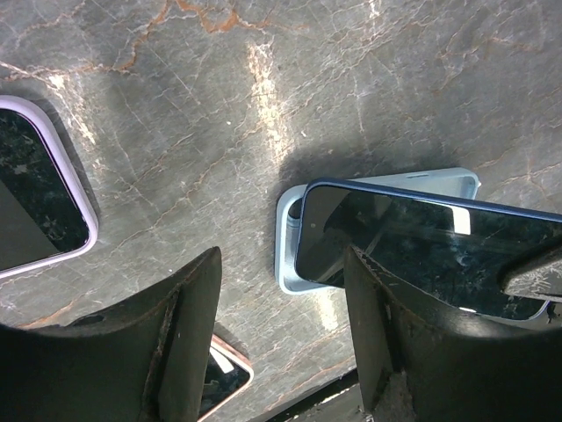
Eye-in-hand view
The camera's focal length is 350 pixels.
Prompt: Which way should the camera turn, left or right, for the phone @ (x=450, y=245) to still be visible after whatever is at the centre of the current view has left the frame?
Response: right

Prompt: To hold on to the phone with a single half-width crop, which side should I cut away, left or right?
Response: left

